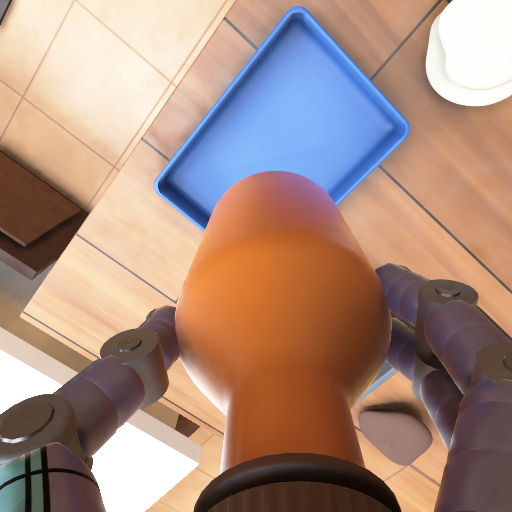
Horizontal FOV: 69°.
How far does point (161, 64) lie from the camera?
3.316 ft

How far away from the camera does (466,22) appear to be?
0.882 ft

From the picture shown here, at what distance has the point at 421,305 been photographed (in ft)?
0.243

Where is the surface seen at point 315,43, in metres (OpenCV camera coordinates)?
(0.047, -0.169, 0.298)

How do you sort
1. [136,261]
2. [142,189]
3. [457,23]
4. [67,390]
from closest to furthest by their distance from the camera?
[67,390]
[457,23]
[142,189]
[136,261]

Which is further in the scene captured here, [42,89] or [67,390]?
[42,89]

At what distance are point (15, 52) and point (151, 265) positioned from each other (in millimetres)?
993

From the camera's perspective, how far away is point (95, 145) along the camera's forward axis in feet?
3.612

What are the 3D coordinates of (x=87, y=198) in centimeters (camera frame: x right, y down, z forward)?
(-52.5, -17.9, 116.7)

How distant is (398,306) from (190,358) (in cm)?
4.6

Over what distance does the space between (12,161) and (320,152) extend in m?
1.057

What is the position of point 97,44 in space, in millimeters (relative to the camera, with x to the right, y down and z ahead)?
(-421, -562, 995)

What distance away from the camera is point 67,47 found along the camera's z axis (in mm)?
999

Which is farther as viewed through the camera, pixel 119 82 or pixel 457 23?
pixel 119 82

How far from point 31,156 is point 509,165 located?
1209 millimetres

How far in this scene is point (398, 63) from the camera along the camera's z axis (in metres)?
0.307

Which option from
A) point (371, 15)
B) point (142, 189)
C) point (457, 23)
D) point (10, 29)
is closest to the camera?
point (457, 23)

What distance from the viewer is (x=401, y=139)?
297 millimetres

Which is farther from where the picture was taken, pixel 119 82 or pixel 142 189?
pixel 119 82

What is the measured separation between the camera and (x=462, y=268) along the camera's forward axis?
380 mm

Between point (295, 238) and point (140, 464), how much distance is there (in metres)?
1.028

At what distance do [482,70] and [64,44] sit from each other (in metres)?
1.076

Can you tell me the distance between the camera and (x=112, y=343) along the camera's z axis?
0.260 ft
